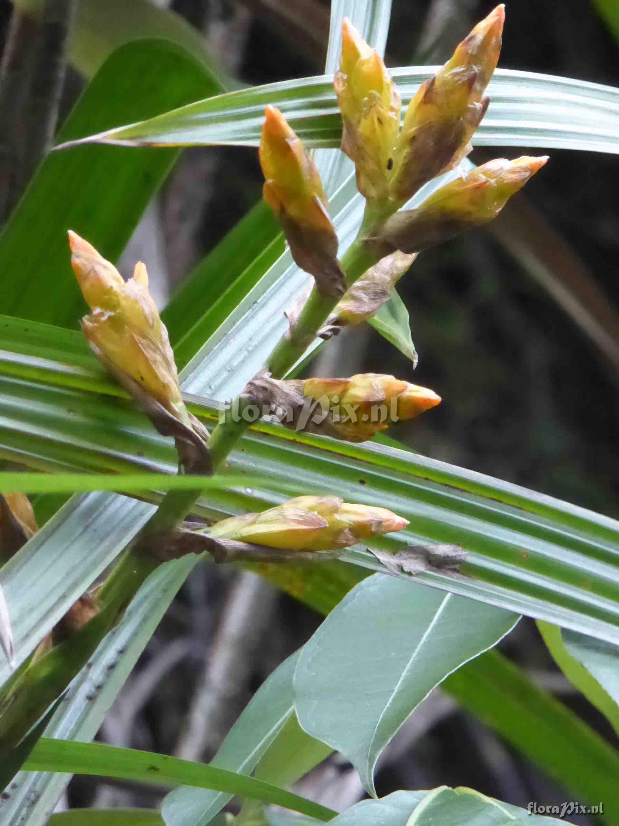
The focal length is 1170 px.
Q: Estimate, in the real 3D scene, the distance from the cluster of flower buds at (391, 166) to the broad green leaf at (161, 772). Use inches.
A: 9.3
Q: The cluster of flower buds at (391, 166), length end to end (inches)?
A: 4.4
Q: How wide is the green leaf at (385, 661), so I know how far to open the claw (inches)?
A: 2.0
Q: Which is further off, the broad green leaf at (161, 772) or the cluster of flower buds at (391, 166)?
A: broad green leaf
